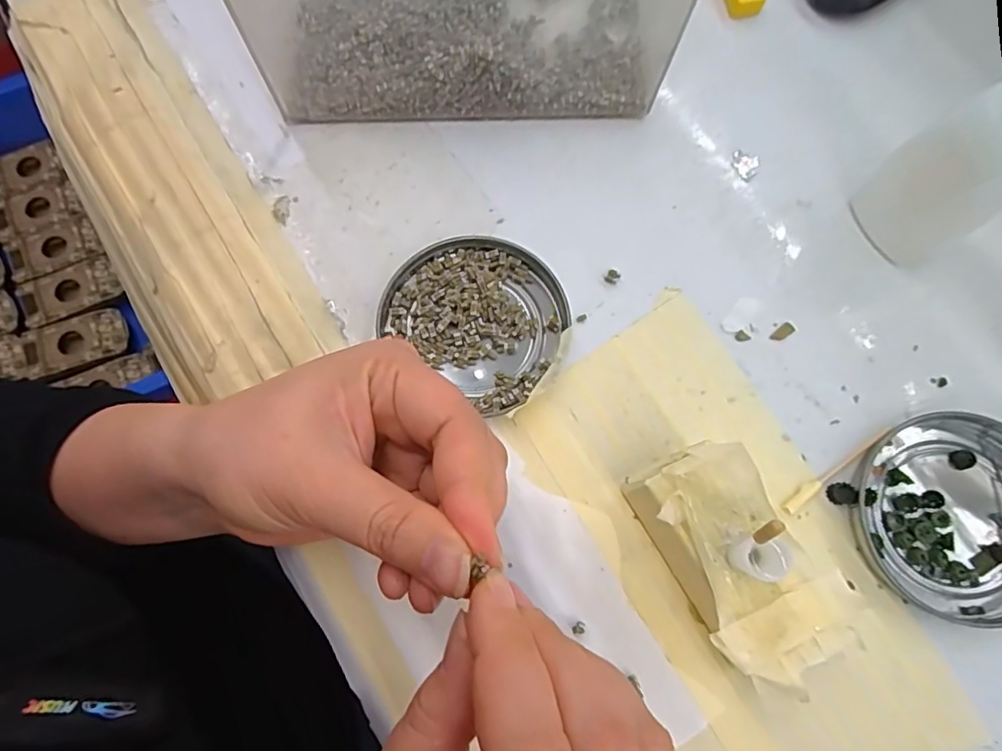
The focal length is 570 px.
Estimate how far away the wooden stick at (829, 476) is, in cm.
22.8
